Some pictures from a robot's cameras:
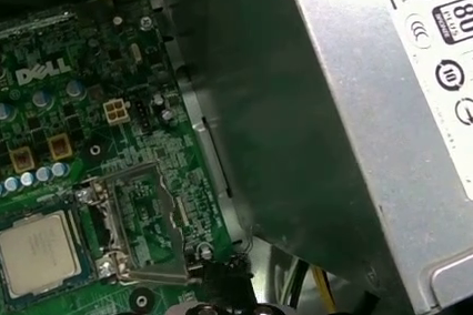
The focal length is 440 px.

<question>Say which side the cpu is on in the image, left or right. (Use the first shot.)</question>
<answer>left</answer>
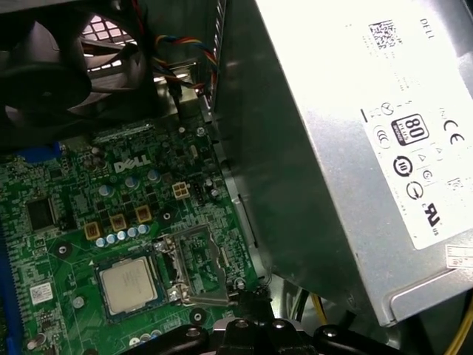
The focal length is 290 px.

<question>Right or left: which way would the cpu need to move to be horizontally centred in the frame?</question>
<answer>right</answer>
